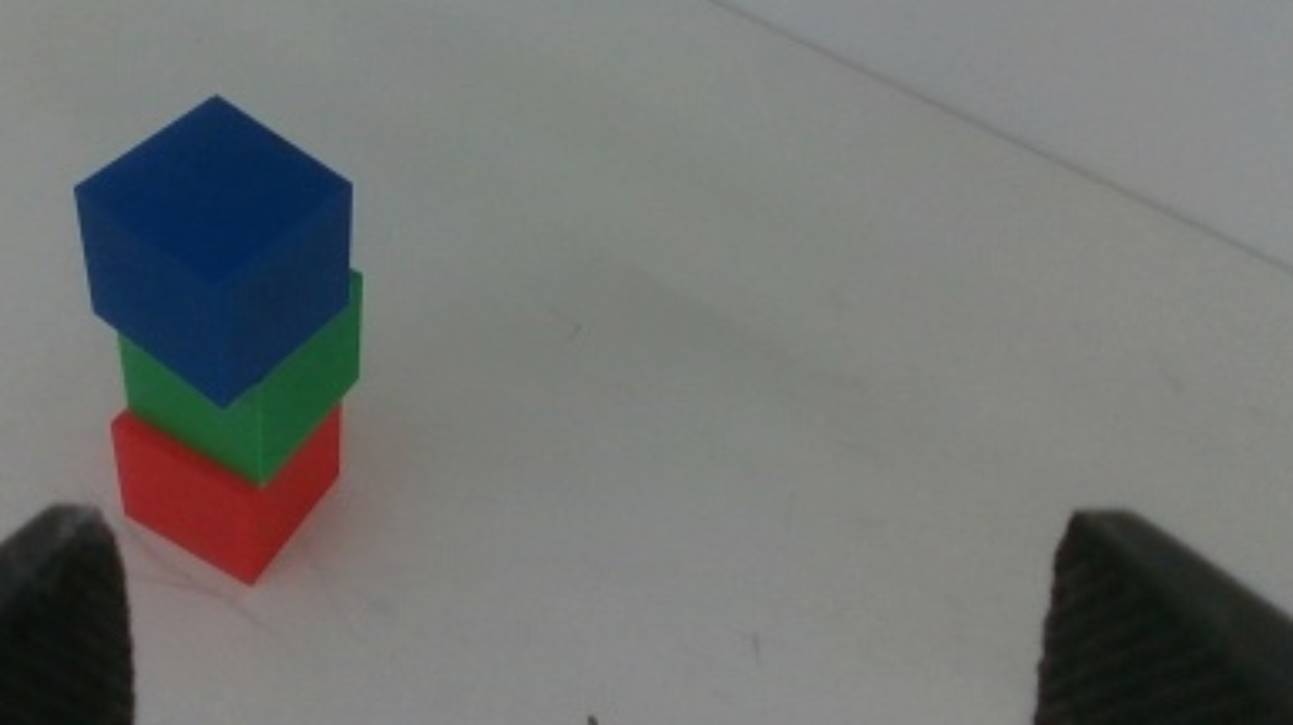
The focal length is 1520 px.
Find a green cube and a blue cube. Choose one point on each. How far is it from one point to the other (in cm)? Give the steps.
Green cube: at (250, 434), depth ≈ 43.5 cm
Blue cube: at (219, 206), depth ≈ 39.6 cm
Offset across the image ≈ 6.6 cm
Depth offset = 43.5 - 39.6 = 3.9 cm
Straight-line distance = sqrt(offset across the image^2 + depth offset^2) = sqrt(6.6^2 + 3.9^2) = 7.7 cm
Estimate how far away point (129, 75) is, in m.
0.647
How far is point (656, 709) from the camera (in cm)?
47.7
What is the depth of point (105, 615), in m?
0.110
